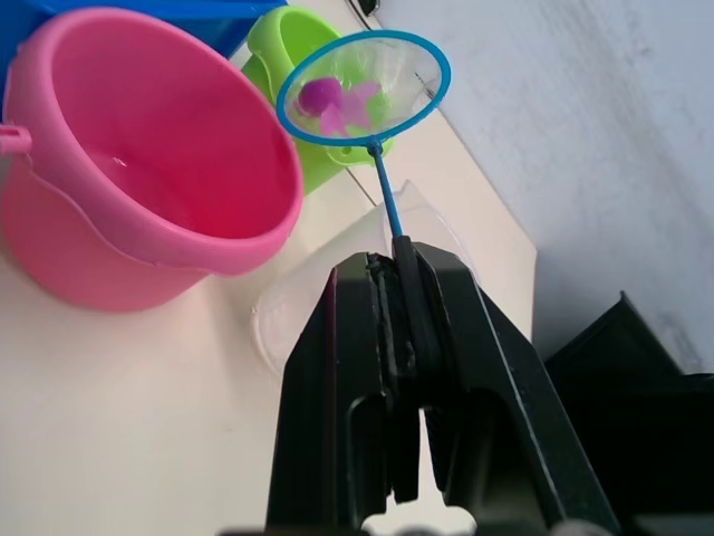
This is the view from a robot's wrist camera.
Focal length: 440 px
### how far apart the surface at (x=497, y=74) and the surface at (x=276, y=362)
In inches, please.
Approximately 25.8 inches.

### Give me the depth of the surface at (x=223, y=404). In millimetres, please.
It's 223 millimetres away.

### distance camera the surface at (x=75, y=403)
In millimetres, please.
178 millimetres, roughly.

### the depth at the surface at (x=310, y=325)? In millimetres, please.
The camera is 68 millimetres from the surface at (x=310, y=325).

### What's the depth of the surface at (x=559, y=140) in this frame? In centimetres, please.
The depth is 72.5 centimetres.

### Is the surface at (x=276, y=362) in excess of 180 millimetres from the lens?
yes

